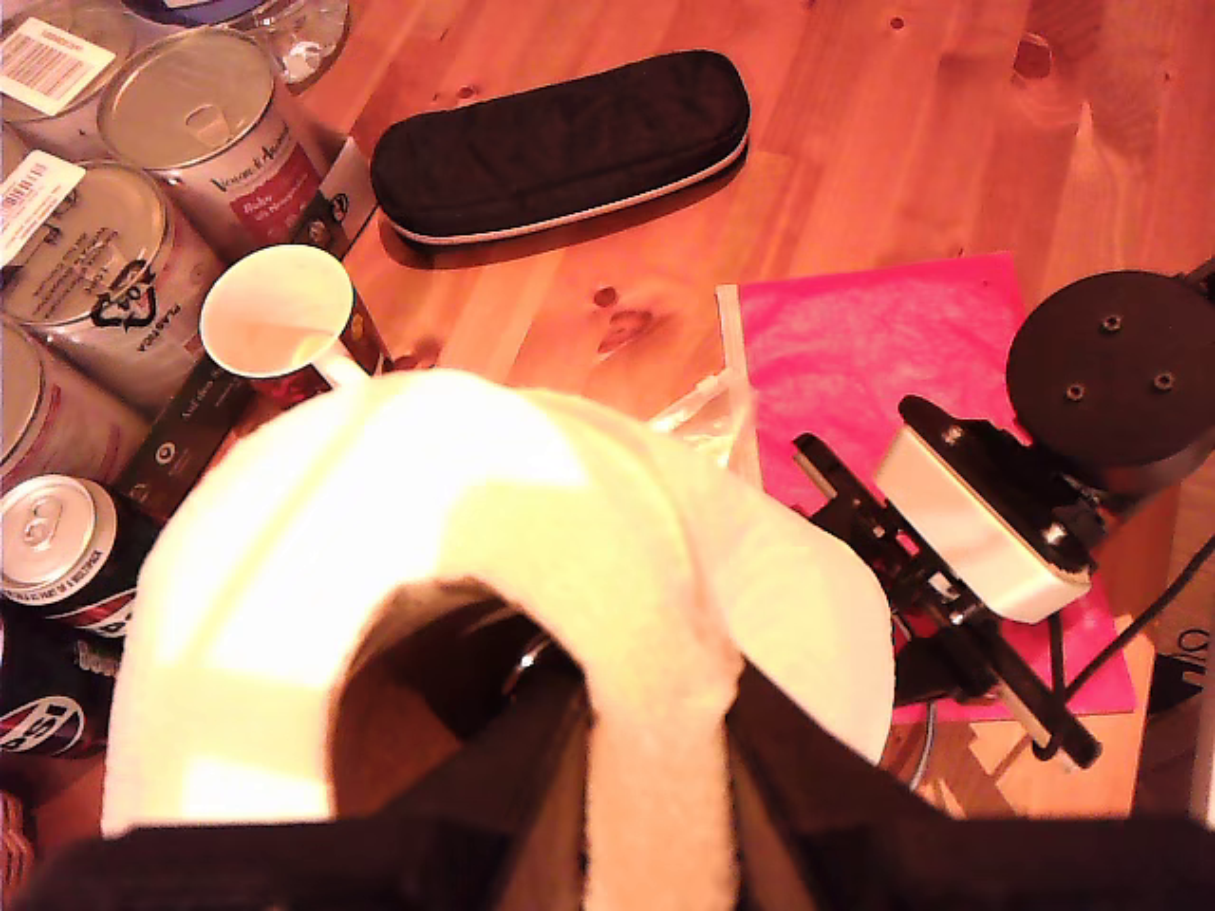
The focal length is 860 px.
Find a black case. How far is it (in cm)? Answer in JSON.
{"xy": [560, 143], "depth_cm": 52.5}
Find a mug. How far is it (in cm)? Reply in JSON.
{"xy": [281, 314], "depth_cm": 47.0}
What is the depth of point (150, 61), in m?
0.483
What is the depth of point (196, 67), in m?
0.477
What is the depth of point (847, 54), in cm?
58.3
